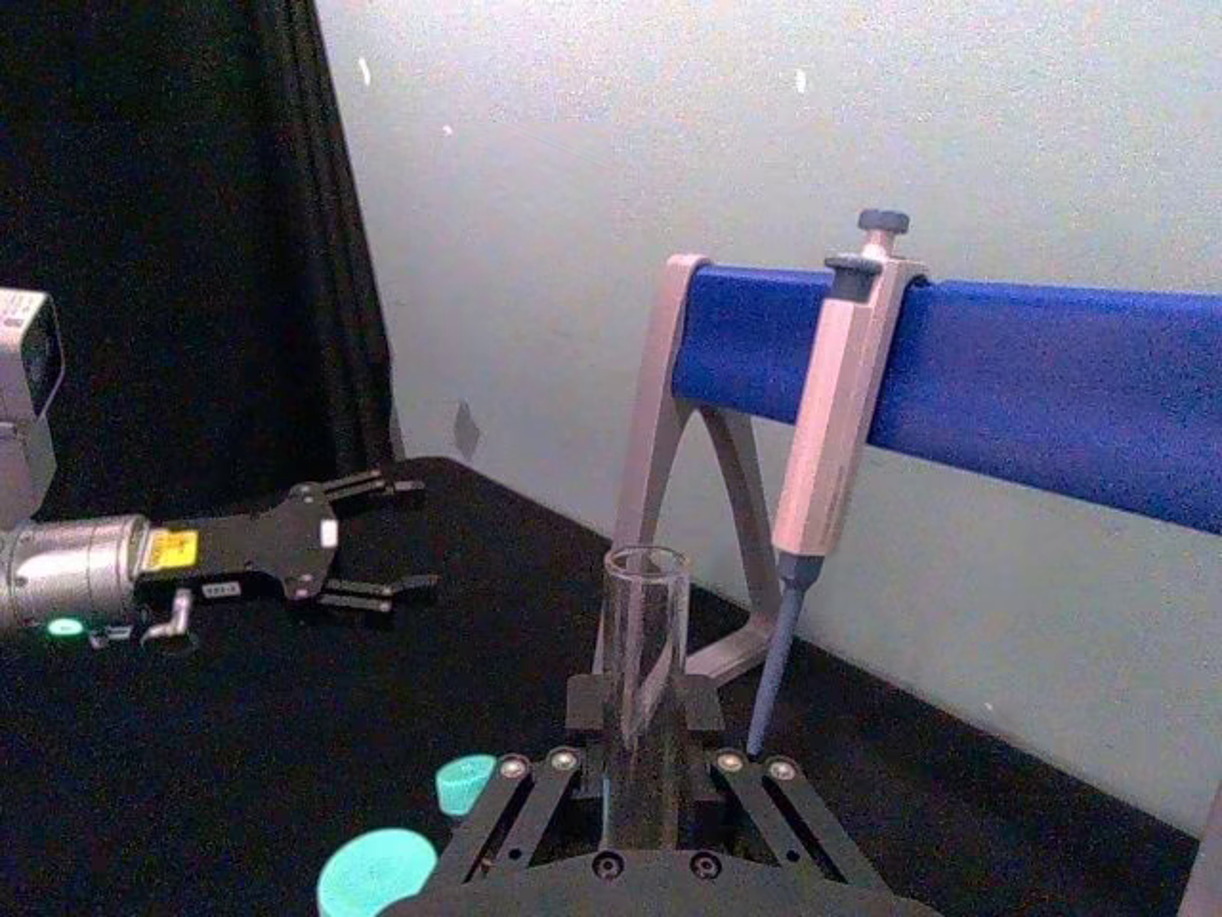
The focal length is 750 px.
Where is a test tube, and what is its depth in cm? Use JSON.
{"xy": [652, 749], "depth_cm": 14.1}
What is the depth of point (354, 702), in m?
0.49
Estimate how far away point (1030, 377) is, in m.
0.26
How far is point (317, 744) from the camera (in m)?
0.45
